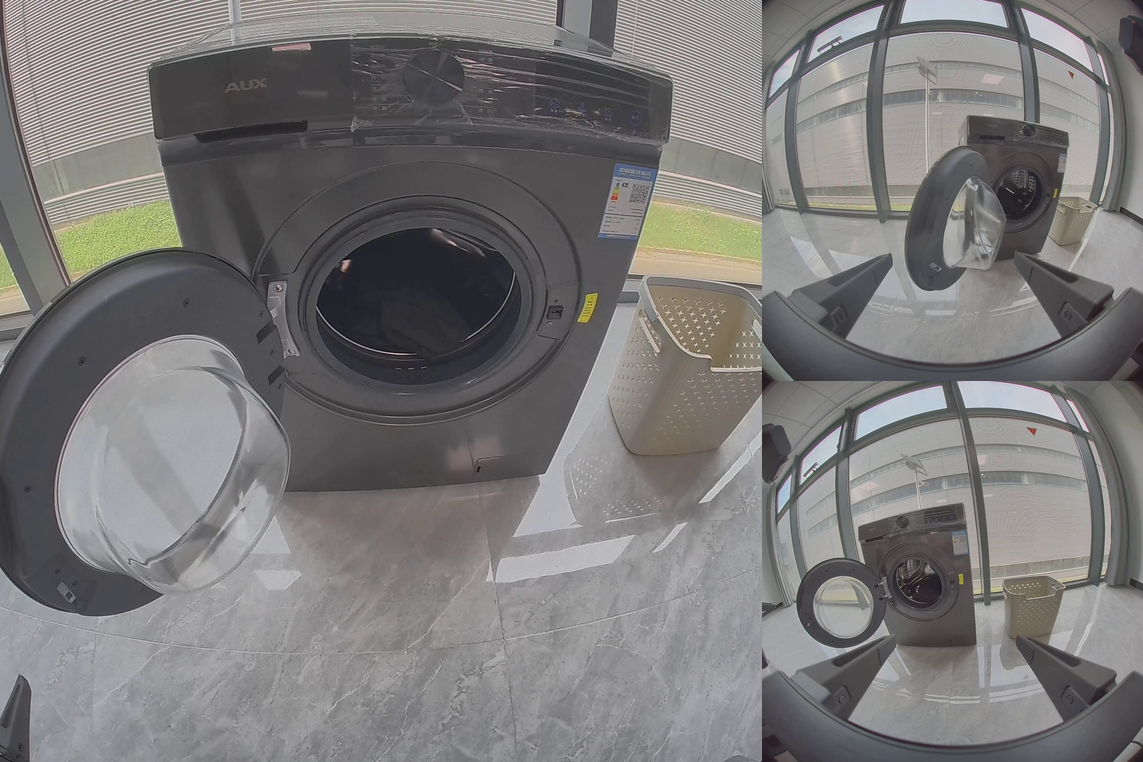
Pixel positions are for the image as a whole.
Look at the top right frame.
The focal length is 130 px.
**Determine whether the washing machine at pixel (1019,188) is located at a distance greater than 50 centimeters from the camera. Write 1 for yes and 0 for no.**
1

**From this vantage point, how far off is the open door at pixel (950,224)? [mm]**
283 millimeters

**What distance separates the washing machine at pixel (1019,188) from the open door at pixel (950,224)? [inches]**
24.0 inches

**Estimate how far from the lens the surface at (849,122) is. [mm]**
990 millimeters

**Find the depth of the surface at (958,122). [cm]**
109.3 centimeters

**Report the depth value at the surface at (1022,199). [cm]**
75.9 centimeters

